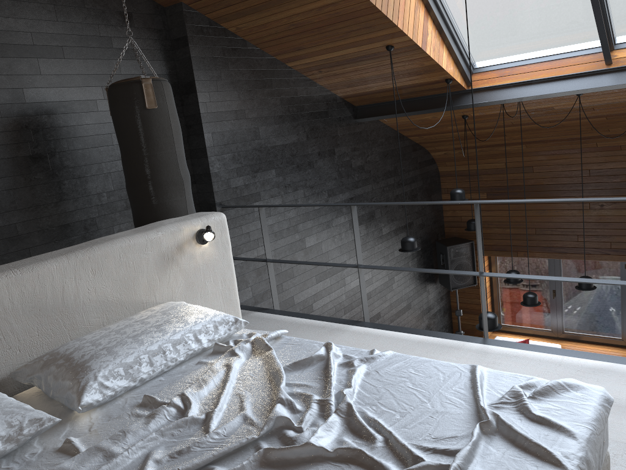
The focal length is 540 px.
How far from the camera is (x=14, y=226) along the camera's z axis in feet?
11.8

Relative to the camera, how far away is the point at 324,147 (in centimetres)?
601

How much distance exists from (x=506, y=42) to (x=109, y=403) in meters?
4.89

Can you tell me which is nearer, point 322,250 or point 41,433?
point 41,433

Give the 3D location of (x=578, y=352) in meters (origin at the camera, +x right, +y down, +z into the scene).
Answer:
(1.57, 0.70, 3.21)

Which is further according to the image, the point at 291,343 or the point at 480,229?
the point at 480,229

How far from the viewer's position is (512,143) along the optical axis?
7305 millimetres

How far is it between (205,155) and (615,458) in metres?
3.72

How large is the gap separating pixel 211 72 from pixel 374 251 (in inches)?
126

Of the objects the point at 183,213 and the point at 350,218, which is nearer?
the point at 183,213

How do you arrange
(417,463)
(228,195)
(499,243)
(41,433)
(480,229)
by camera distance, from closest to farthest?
(417,463) < (41,433) < (480,229) < (228,195) < (499,243)

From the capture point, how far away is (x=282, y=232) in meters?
5.47

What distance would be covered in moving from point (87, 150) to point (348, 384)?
3.02 metres

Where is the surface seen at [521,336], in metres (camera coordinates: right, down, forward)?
(3.33, 1.64, 8.64)

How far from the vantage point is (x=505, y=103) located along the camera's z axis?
5949 millimetres

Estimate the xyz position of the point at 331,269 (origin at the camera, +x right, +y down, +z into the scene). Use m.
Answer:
(0.21, 0.41, 6.16)

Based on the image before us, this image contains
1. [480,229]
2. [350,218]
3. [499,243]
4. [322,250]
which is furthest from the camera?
[499,243]

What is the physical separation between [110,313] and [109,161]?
2002 mm

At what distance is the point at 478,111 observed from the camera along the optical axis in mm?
6273

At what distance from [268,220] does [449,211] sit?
4072 millimetres

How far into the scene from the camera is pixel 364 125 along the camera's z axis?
6.67 m

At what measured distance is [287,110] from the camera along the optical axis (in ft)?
18.1

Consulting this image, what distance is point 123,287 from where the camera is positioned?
8.33 feet
